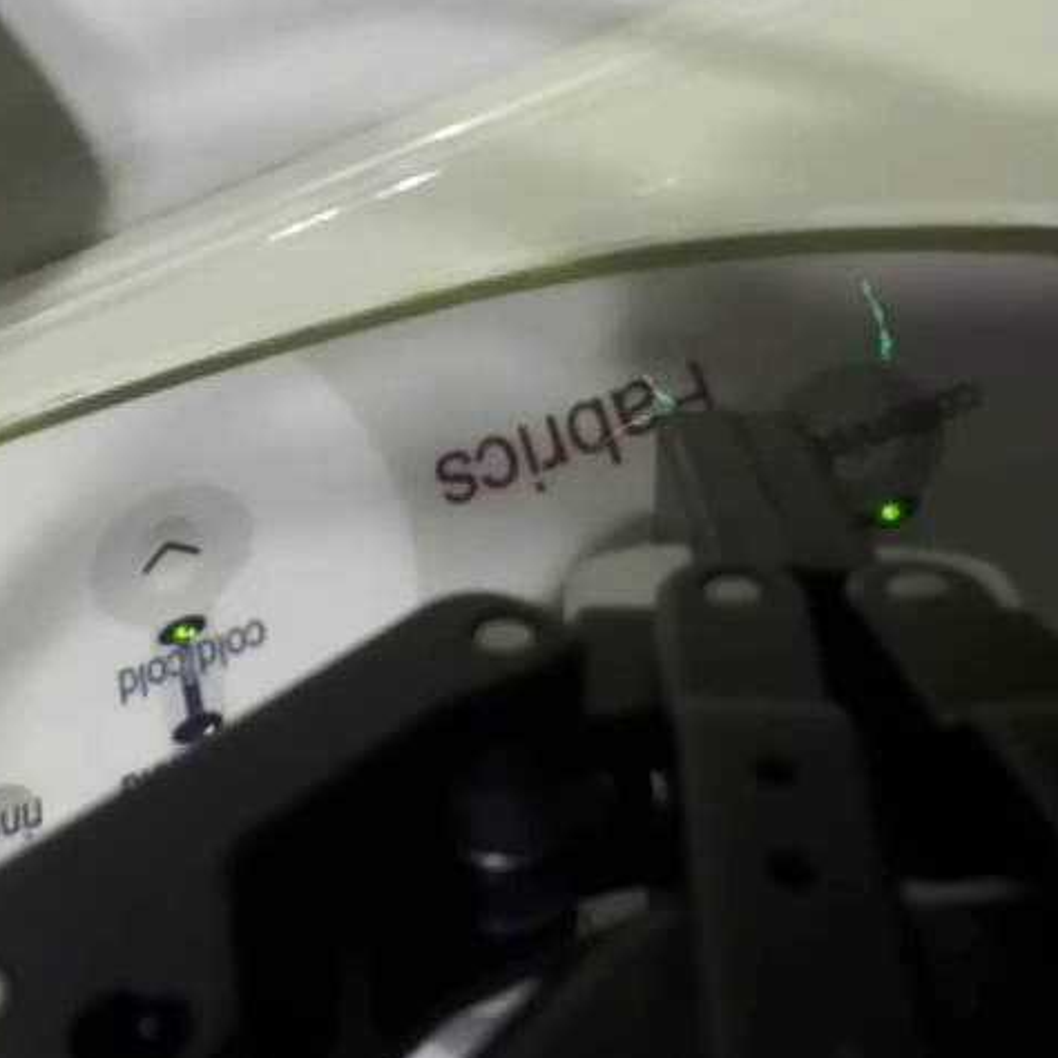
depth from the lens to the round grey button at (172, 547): 19.5 centimeters
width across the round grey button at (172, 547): 2.0 centimeters
